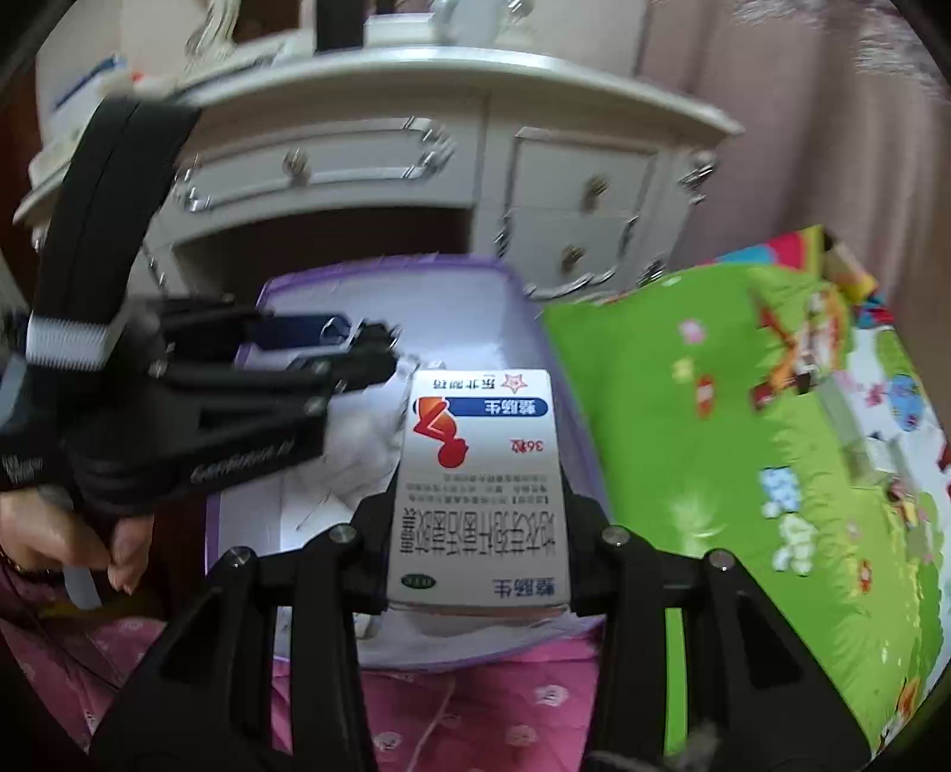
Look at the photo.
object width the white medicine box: 4 cm
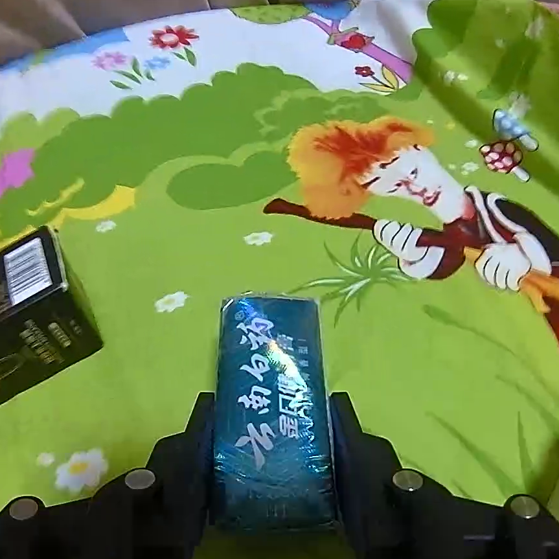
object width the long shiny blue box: 3 cm
